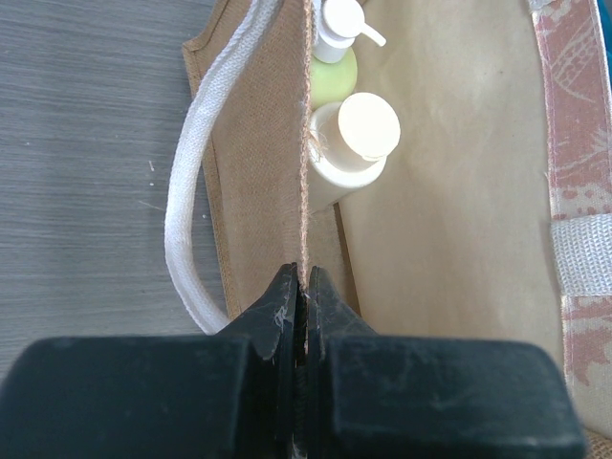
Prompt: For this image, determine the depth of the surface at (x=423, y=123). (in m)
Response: Approximately 0.289 metres.

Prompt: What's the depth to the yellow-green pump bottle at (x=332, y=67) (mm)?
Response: Looks like 273 millimetres.

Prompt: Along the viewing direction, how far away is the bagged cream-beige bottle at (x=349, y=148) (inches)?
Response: Around 9.5 inches.

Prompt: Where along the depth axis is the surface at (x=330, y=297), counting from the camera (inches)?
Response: Roughly 4.1 inches.

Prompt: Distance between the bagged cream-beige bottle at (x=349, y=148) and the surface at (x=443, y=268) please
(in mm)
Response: 110 millimetres

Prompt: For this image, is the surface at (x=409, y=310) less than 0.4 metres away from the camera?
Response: yes

